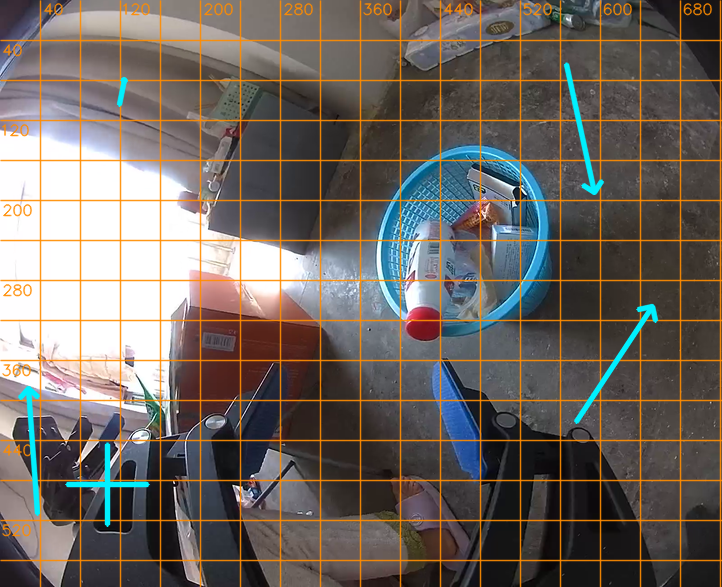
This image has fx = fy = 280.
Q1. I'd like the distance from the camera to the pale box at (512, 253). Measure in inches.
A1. 12.7 in

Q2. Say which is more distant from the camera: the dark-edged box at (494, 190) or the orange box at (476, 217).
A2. The orange box

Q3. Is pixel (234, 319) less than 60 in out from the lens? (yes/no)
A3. Yes

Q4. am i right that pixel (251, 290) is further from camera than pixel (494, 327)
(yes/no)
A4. Yes

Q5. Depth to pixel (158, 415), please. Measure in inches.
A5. 14.5 in

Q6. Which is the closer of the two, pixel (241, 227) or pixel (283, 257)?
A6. Pixel (241, 227)

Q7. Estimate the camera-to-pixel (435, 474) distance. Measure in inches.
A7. 18.5 in

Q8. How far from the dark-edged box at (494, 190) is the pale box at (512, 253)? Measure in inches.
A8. 3.4 in

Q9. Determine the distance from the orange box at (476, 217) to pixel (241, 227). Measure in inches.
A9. 32.2 in

